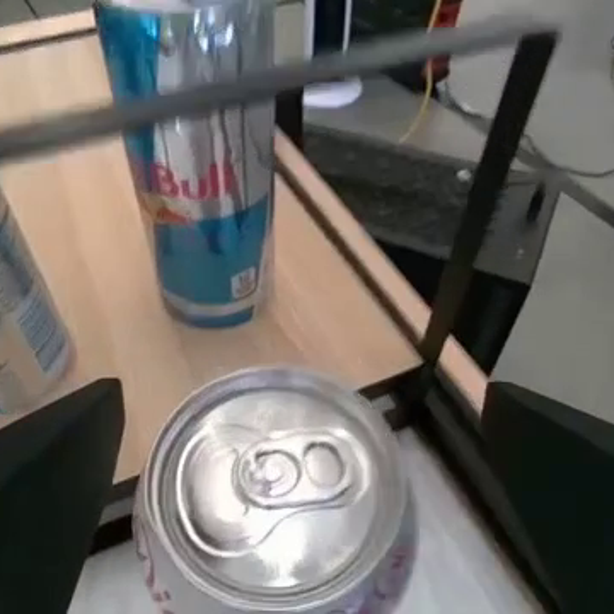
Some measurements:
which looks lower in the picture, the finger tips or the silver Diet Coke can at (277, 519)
the silver Diet Coke can at (277, 519)
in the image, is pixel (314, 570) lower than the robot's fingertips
yes
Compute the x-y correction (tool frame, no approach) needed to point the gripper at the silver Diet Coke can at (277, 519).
left by 0.5 centimeters, down by 4.7 centimeters
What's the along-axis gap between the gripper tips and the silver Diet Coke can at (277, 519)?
around 2.1 centimeters
